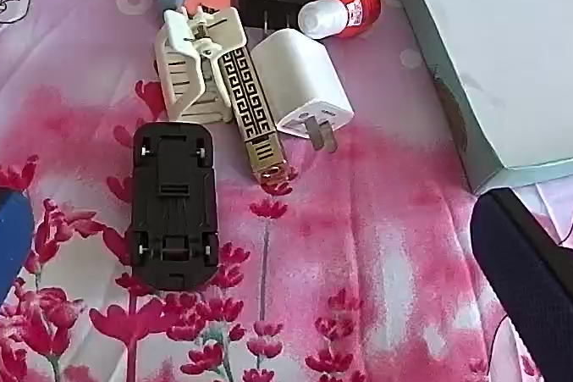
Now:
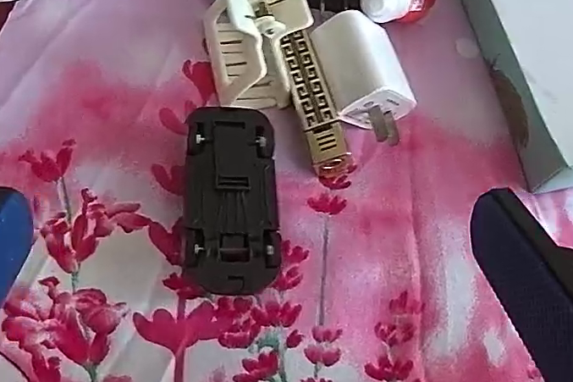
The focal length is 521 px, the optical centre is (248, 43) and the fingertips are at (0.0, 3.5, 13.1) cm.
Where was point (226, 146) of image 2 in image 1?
[168, 157]
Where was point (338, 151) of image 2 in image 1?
[275, 159]
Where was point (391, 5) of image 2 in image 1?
[326, 22]
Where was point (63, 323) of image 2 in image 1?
[28, 318]
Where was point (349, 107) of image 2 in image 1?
[285, 118]
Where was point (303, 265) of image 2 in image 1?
[244, 265]
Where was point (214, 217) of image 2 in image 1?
[157, 221]
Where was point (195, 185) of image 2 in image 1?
[141, 193]
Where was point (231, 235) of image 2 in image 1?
[173, 237]
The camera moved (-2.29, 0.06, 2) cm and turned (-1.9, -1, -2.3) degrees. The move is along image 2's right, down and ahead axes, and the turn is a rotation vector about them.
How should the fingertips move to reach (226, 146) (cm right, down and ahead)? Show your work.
Same point in image 1: (168, 157)
Lens distortion: small
Without the rotation = (168, 157) rotated by (1.9, 1, 2.3) degrees = (174, 136)
Shift in x = 174 - 226 = -52 px
Pixels from centre = 174 - 248 = -74 px
Depth = (focal length * move right - pixels from centre * move ahead) / shift = (521 * (-2.29) - (-74) * 2) / (-52) = (-1193.09 - (-148)) / (-52) = -1045.09 / (-52) = 20.1 cm
Right of the camera = (x - centre x) * depth / focal length = (226 - 248) * 20.1 / 521 = -0.8 cm
Down from the camera = (y - centre y) * depth / focal length = (146 - 43) * 20.1 / 521 = 4.0 cm
From the fingertips = (right, down, depth) - fingertips = (-0.8, 4.0, 20.1) - (0.0, 3.5, 13.1) = (-0.8, 0.5, 7.0) cm
Would the fingertips close on that exact spot? no
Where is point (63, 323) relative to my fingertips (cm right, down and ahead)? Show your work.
Same point in image 1: (28, 318)
Lens distortion: too large to triangulate
Estimated depth: about 15.9 cm
Right of the camera: about -6.6 cm
Down from the camera: about 10.0 cm
From the fingertips = (right, down, depth) - fingertips = (-6.6, 10.0, 15.9) - (0.0, 3.5, 13.1) = (-6.6, 6.5, 2.8) cm
Would the fingertips close on that exact spot? no
